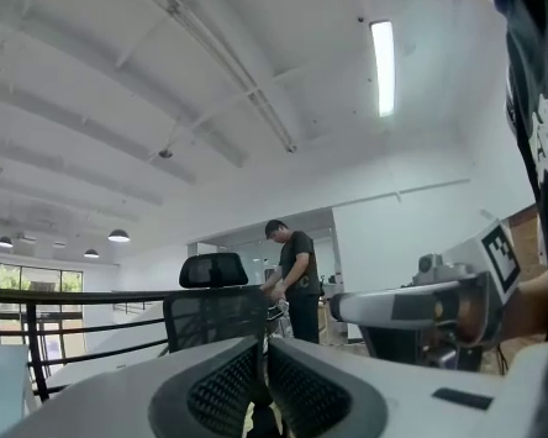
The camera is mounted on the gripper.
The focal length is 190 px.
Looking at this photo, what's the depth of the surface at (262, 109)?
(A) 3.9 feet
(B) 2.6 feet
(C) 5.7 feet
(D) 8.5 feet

D

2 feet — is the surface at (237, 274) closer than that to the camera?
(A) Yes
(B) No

B

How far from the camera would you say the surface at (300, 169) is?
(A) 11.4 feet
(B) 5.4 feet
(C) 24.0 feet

A

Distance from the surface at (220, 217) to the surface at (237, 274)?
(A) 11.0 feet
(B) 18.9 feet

A

